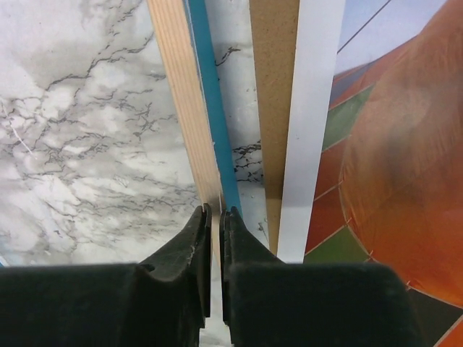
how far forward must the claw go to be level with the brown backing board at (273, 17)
3.8 centimetres
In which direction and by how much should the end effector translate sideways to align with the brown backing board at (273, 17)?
right 2.2 centimetres
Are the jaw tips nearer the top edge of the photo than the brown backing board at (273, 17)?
no
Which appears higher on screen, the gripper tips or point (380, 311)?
the gripper tips
